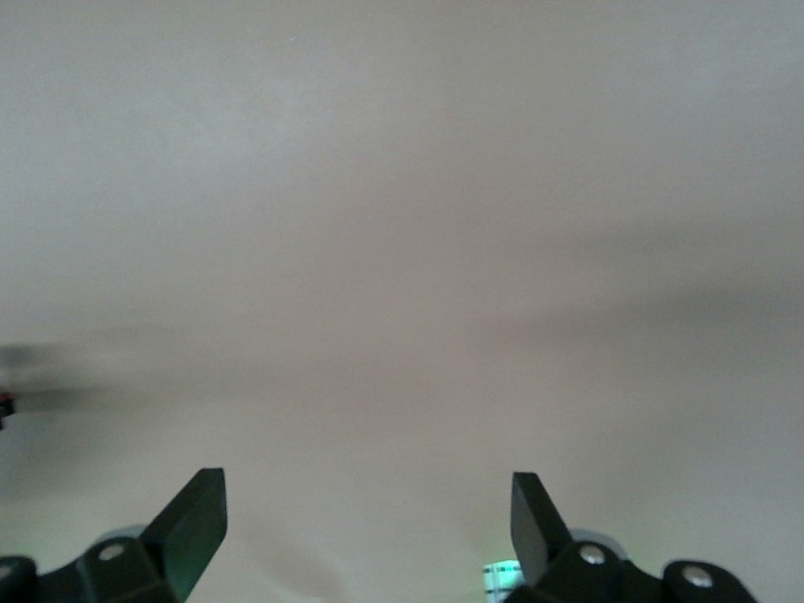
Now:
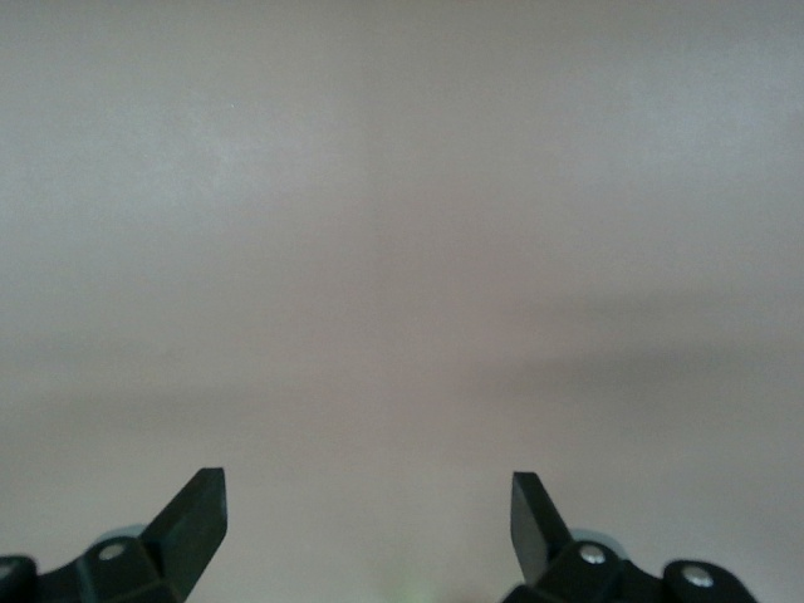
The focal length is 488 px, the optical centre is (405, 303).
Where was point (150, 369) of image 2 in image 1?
[227, 333]
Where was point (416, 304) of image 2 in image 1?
[504, 249]
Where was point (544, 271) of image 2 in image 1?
[649, 204]
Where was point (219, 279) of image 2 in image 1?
[290, 235]
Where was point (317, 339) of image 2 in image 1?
[398, 293]
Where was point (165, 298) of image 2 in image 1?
[236, 258]
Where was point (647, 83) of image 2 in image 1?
out of view
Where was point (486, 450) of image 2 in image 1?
[582, 401]
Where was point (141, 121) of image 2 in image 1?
[195, 65]
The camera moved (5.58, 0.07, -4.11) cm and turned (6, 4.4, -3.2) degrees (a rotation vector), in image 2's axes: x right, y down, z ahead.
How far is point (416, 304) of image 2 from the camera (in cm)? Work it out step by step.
Match in image 1: (504, 249)
Lens distortion: small
Without the rotation = (504, 249) rotated by (-6, -4.4, 3.2) degrees = (466, 305)
Parallax in x = 466 - 416 = 50 px
Pixels from centre = 466 - 405 = 61 px
Depth = (focal length · move right - pixels from centre · move ahead) / parallax = (488 · 5.58 - 61 · (-4.11)) / 50 = (2723.04 - (-250.71)) / 50 = 2973.75 / 50 = 59.5 cm
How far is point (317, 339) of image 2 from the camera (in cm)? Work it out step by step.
Match in image 1: (398, 293)
Lens distortion: small
Without the rotation = (398, 293) rotated by (-6, -4.4, 3.2) degrees = (359, 343)
Parallax in x = 359 - 317 = 42 px
Pixels from centre = 359 - 405 = -46 px
Depth = (focal length · move right - pixels from centre · move ahead) / parallax = (488 · 5.58 - (-46) · (-4.11)) / 42 = (2723.04 - 189.06) / 42 = 2533.98 / 42 = 60.3 cm
